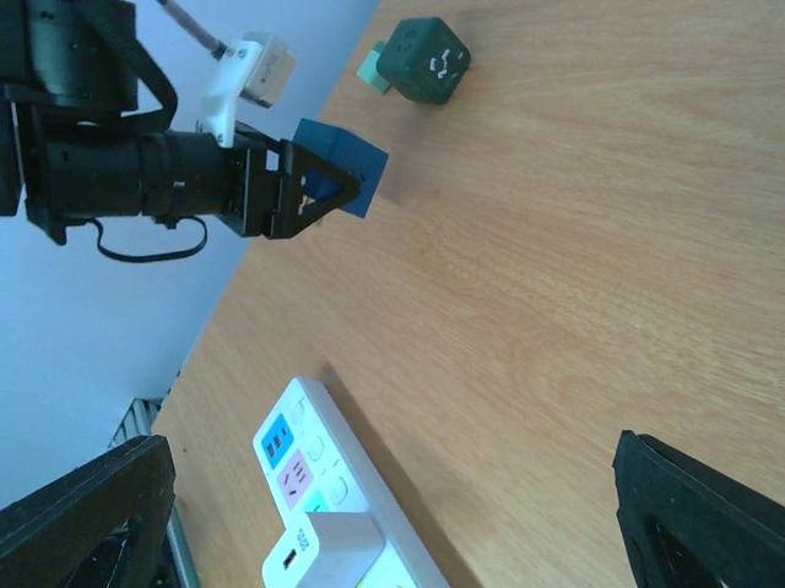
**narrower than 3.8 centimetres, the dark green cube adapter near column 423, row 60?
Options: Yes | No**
No

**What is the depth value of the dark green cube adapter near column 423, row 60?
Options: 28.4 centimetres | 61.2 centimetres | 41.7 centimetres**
41.7 centimetres

